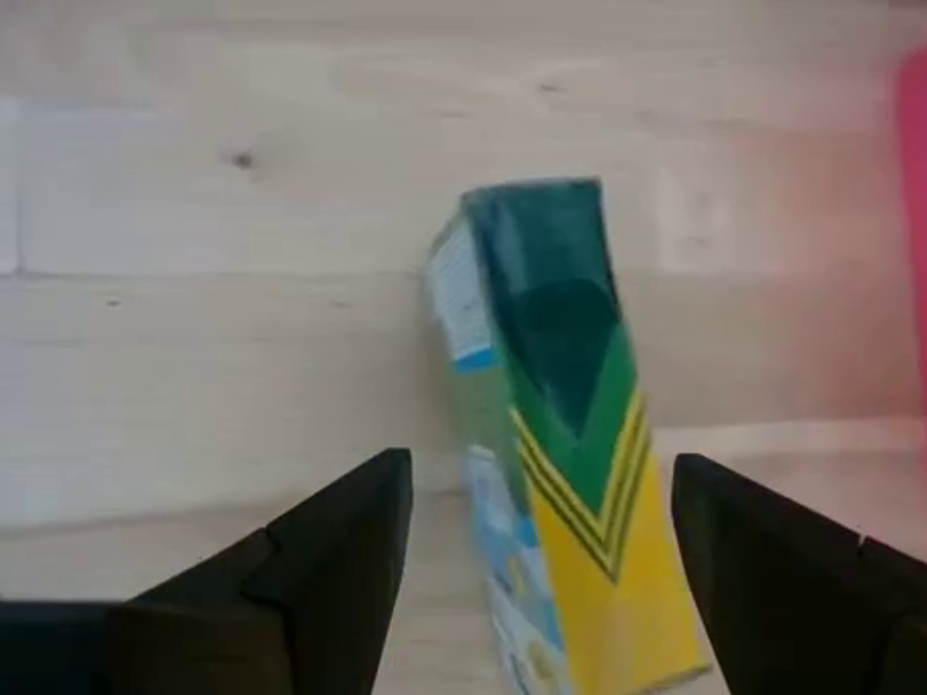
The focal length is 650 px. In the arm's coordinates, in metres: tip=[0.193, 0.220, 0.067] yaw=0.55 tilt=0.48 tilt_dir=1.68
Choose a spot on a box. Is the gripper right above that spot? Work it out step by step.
Box: pixel (586, 586)
Spot straight below the gripper: (507, 470)
Error right in the picture ≈ 0.014 m
Error up in the picture ≈ -0.023 m
Picture right, in the arm's axes = (cos(yaw), sin(yaw)) = (cos(0.55), sin(0.55)) = (0.853, 0.523)
Picture up, in the arm's axes = (-sin(yaw), cos(yaw)) = (-0.523, 0.853)
Move = error right × picture right + error up × picture up = 0.014 × (0.853, 0.523) + (-0.023) × (-0.523, 0.853) = (0.024, -0.012) m
Goal = tip + move = (0.193, 0.220) + (0.024, -0.012) = (0.217, 0.208) m
Distance to move = √(0.024² + (-0.012)²) = 0.027 m
Lined up (within 0.02 m)? 0.027 ≥ 0.02, so no
